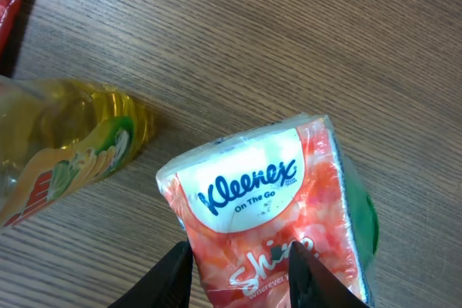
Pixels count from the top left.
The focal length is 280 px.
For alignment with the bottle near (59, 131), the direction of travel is left.
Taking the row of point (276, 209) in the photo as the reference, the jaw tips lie below it.
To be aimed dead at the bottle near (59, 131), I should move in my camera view up.
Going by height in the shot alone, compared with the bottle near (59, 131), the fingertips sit lower.
